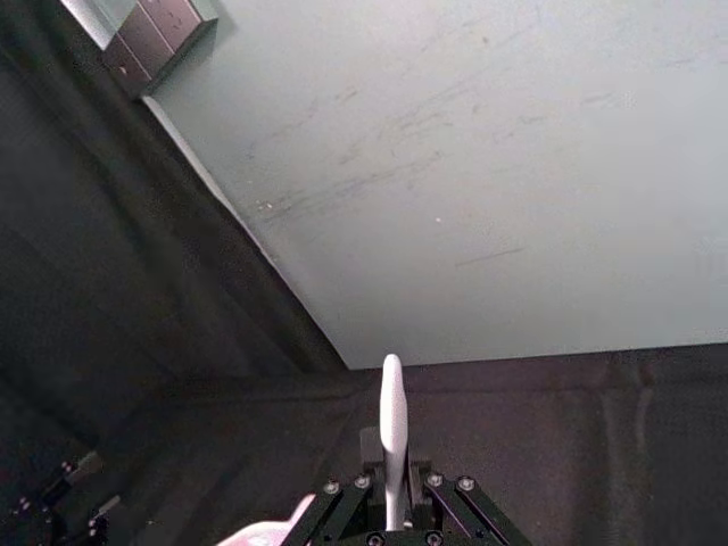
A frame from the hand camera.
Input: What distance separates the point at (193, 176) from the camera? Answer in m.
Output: The point at (193, 176) sits about 0.900 m away.
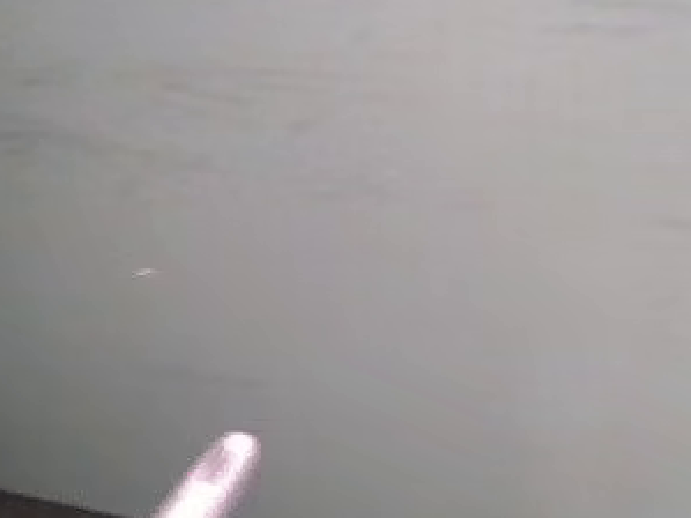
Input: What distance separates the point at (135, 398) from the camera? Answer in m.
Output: The point at (135, 398) sits about 0.827 m away.
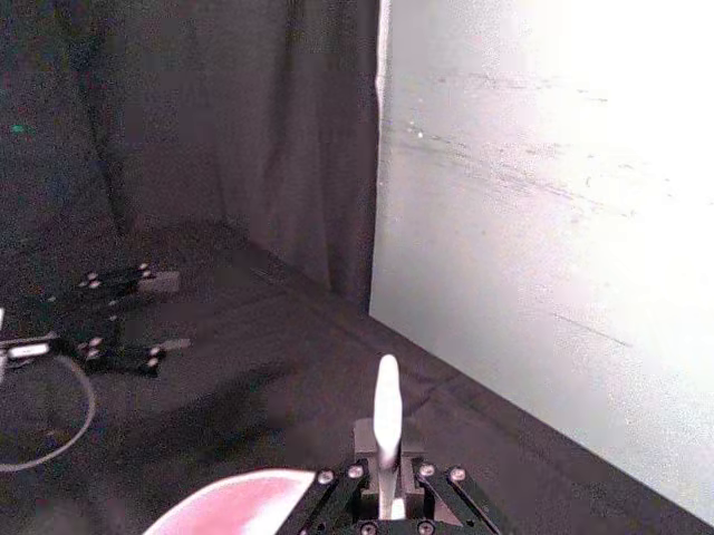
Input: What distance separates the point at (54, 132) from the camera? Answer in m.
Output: The point at (54, 132) sits about 0.667 m away.
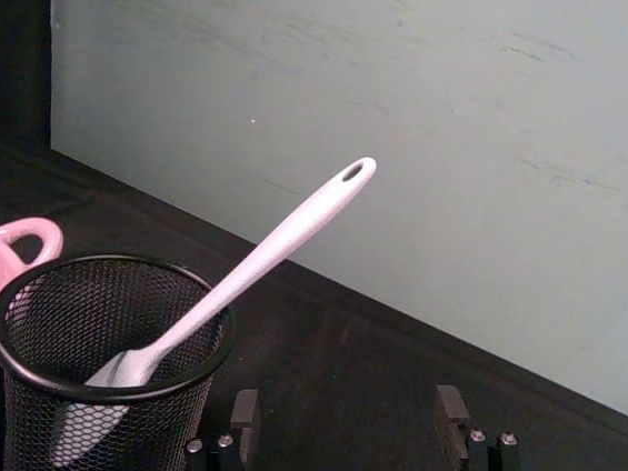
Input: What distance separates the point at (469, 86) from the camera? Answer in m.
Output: The point at (469, 86) sits about 0.618 m away.
